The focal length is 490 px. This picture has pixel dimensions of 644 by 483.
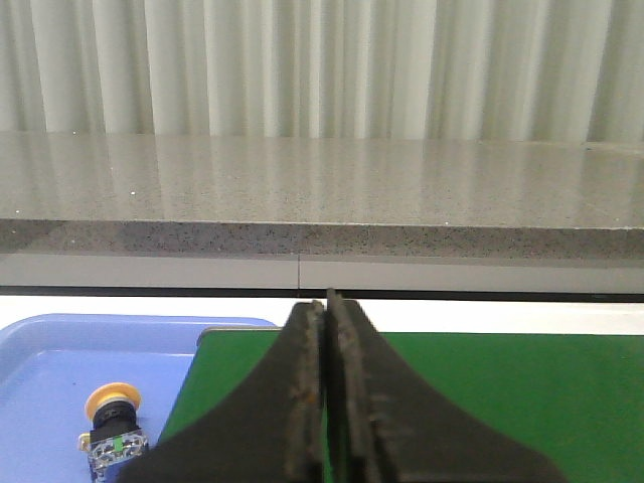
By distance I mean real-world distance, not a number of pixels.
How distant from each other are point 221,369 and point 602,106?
1.026m

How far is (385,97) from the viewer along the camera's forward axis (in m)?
1.080

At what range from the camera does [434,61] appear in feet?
3.345

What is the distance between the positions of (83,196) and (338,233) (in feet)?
1.123

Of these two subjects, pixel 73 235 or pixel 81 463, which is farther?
pixel 73 235

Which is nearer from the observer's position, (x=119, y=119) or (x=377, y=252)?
(x=377, y=252)

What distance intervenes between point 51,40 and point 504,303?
40.21 inches

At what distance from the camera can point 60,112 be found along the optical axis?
42.89 inches

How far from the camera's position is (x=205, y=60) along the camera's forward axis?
3.480 feet

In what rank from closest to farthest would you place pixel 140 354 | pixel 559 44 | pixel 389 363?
pixel 389 363 < pixel 140 354 < pixel 559 44

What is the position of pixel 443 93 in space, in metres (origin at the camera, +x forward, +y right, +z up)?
(1.057, 0.257, 0.269)

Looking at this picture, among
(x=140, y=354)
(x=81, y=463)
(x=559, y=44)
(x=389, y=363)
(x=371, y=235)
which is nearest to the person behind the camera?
(x=389, y=363)

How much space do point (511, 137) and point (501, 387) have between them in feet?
2.741

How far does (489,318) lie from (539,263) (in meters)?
0.102

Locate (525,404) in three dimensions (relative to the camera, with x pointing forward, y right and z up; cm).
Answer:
(32.2, 13.1, -12.0)

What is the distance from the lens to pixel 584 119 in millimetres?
1036

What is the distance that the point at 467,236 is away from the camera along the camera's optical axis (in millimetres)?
566

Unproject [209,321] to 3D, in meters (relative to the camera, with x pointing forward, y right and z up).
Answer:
(0.478, -0.109, -0.099)

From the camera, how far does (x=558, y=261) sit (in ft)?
1.909

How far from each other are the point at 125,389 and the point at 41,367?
129mm

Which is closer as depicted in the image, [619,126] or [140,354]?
[140,354]

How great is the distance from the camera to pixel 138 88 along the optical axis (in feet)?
3.573

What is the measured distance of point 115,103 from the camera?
3.542 feet
